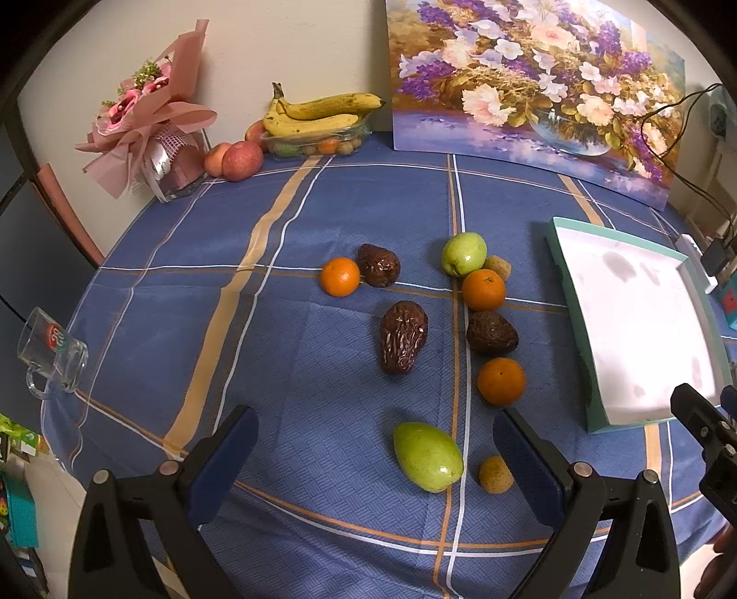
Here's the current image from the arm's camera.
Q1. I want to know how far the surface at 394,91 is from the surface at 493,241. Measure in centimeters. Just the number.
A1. 29.3

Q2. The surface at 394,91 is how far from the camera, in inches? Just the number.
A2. 13.0

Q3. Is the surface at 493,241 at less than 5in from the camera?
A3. nope

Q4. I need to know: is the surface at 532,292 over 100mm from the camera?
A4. yep

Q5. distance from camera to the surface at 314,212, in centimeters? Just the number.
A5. 32.4

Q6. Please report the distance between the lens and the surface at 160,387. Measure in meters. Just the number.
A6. 0.216

